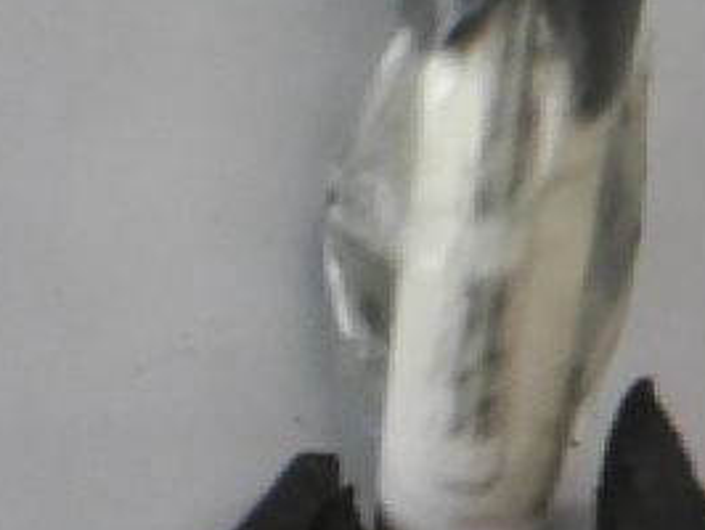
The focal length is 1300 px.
distance to point (242, 72) minus distance to point (443, 221) - 0.022 m
distance to point (287, 425) minus distance to point (470, 6) - 0.036 m
point (351, 46) depth from viewpoint - 0.124 m
